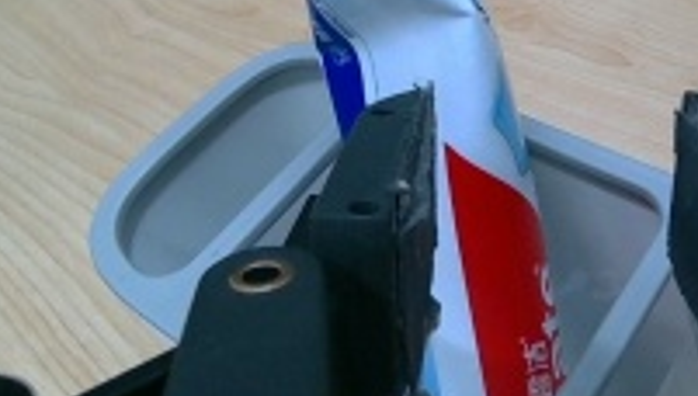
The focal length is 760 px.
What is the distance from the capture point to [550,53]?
32.3 cm

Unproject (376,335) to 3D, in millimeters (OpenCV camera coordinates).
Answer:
(3, 14, 79)

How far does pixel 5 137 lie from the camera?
389 millimetres

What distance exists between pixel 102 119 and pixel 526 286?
0.921ft

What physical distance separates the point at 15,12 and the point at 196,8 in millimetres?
112

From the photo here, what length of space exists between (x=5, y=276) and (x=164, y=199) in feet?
0.597

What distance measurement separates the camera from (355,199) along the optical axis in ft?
0.259

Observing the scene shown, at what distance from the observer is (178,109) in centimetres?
36.8

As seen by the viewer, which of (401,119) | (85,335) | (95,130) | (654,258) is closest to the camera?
(401,119)

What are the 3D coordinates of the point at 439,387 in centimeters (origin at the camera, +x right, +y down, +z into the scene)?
(1.7, 3.4, 14.1)

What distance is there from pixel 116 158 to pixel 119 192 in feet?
0.622

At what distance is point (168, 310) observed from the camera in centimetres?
15.7

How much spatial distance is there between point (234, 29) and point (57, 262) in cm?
13.8

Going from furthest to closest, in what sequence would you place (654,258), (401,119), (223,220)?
(223,220), (654,258), (401,119)

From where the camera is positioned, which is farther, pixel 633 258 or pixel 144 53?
pixel 144 53

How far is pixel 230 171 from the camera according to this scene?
7.42 inches

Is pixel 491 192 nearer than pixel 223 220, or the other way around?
pixel 491 192

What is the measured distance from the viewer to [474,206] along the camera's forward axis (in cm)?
13.9

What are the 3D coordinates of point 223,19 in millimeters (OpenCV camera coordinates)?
(-62, -93, 401)

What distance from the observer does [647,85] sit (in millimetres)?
298

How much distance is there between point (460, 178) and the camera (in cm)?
13.8

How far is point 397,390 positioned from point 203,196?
0.112 m

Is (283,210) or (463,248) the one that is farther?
(283,210)
